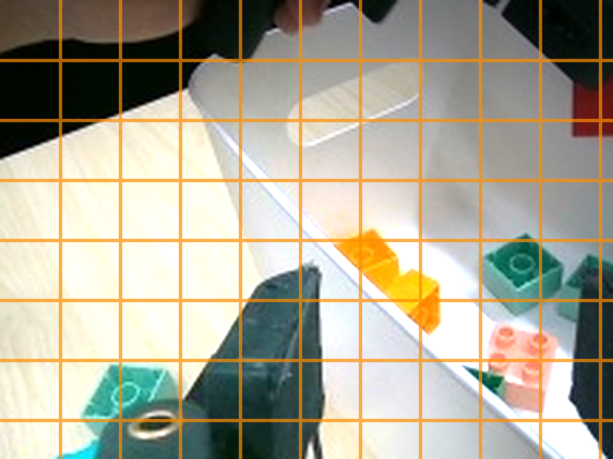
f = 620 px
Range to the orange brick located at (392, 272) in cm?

about 32.9 cm

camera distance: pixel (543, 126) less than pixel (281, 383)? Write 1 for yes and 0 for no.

0

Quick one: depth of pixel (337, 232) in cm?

about 35.6 cm

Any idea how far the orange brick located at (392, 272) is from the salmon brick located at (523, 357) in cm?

about 8.5 cm

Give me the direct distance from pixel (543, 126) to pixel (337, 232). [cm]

about 12.7 cm

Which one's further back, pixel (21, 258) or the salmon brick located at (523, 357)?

pixel (21, 258)

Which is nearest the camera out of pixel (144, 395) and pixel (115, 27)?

pixel (115, 27)

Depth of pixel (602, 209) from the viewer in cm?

about 31.1 cm

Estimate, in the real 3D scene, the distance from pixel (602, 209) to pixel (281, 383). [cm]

about 28.9 cm

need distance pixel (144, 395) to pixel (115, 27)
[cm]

about 17.5 cm

